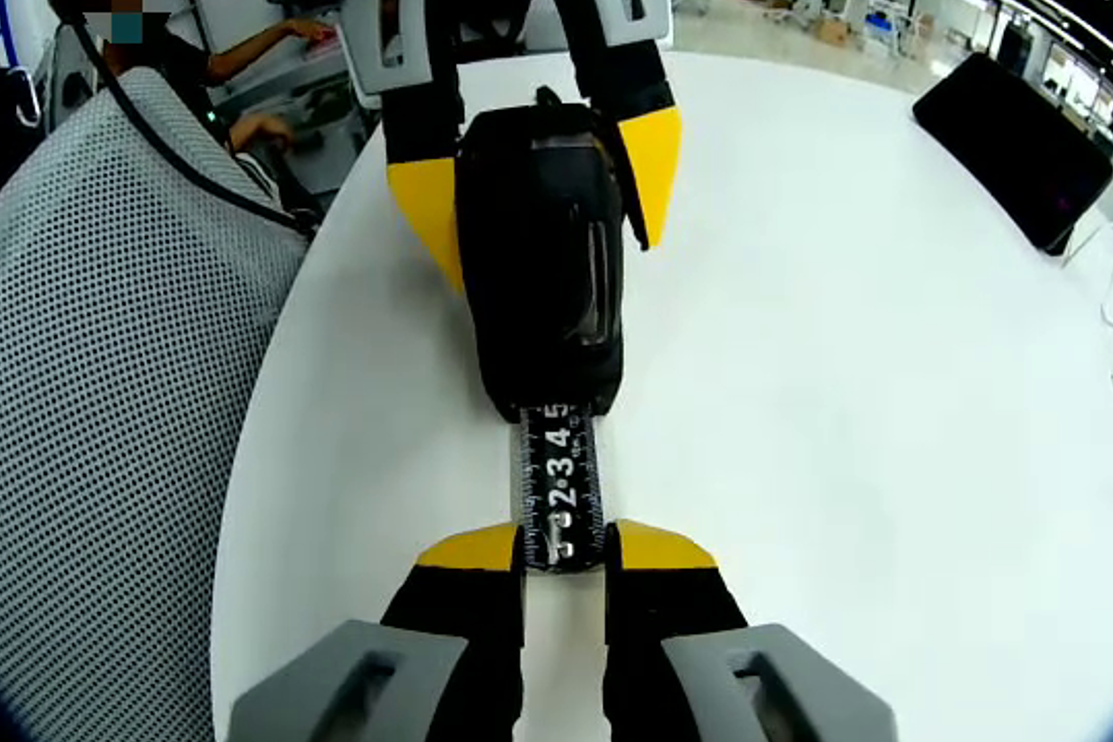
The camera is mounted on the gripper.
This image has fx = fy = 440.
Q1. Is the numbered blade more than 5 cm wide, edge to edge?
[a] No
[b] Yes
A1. a

